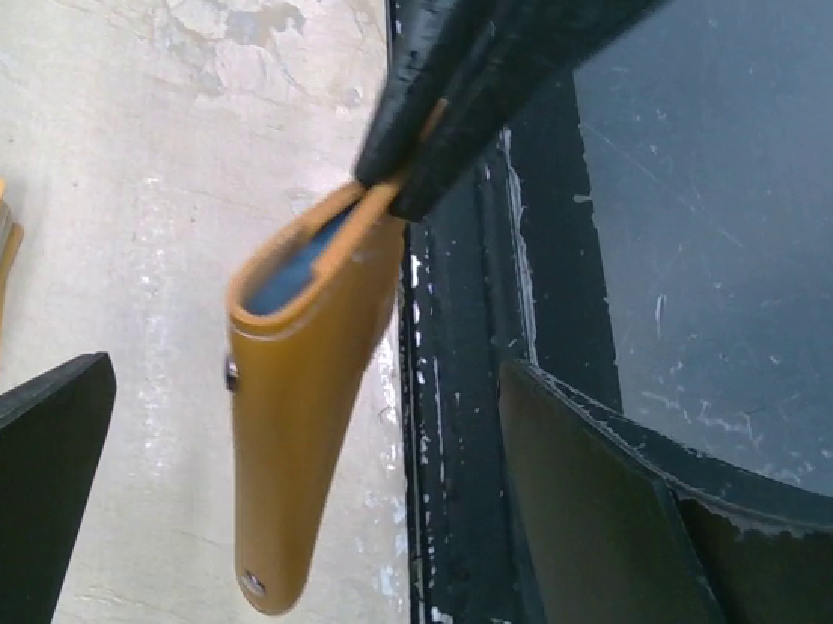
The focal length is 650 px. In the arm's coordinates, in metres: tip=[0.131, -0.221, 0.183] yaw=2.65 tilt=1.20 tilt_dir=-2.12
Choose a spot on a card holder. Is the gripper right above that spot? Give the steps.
Card holder: pixel (315, 284)
Spot straight below the gripper: (302, 373)
Gap right in the image ≈ -0.004 m
Gap up in the image ≈ 0.001 m
Image right, in the arm's axes = (cos(yaw), sin(yaw)) = (cos(2.65), sin(2.65)) = (-0.882, 0.472)
Image up, in the arm's axes = (-sin(yaw), cos(yaw)) = (-0.472, -0.882)
Move = gap right * image right + gap up * image up = -0.004 * (-0.882, 0.472) + 0.001 * (-0.472, -0.882) = (0.003, -0.003) m
Target = tip + move = (0.131, -0.221) + (0.003, -0.003) = (0.134, -0.224) m
Distance to move = sqrt(0.003^2 + (-0.003)^2) = 0.004 m
Lined up (within 0.02 m)? 0.004 < 0.02, so yes
